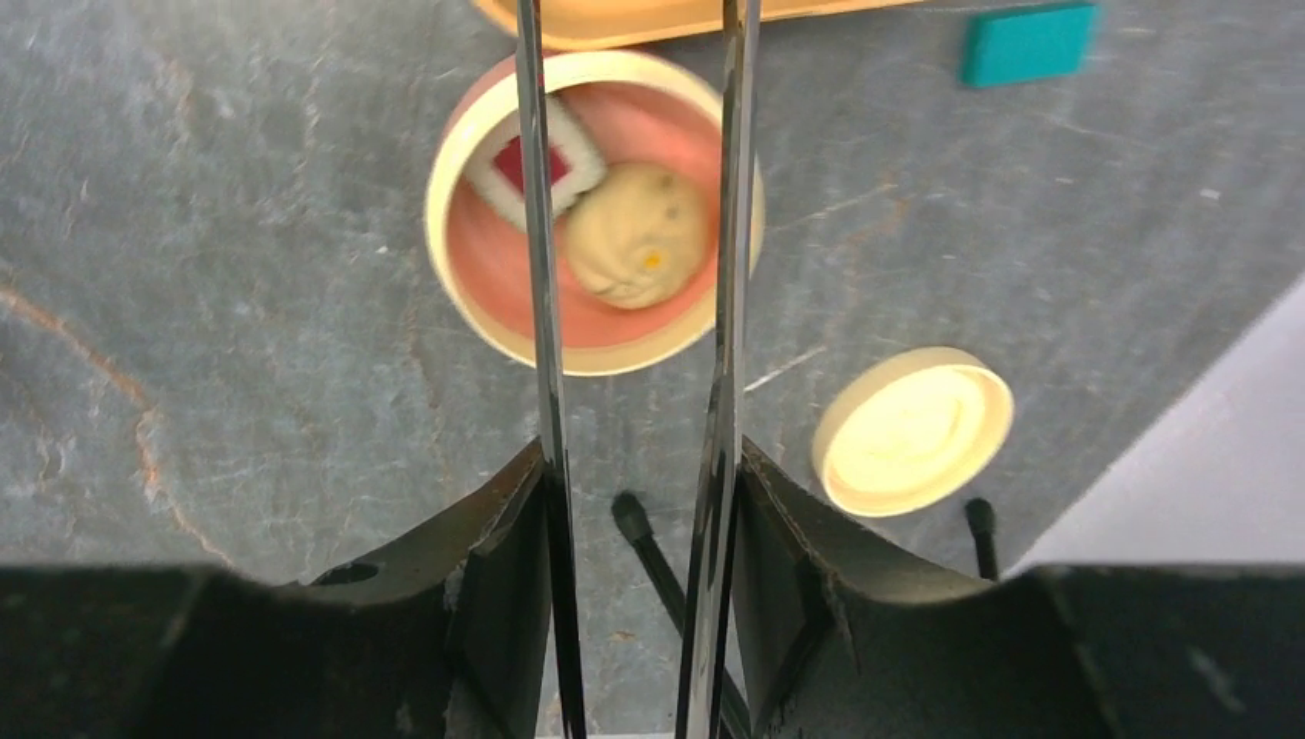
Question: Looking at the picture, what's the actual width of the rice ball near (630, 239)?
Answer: It measures about 5.8 centimetres.

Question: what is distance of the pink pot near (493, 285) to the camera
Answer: Looks like 25.6 centimetres.

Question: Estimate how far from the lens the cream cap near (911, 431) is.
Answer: 39.5 centimetres or so.

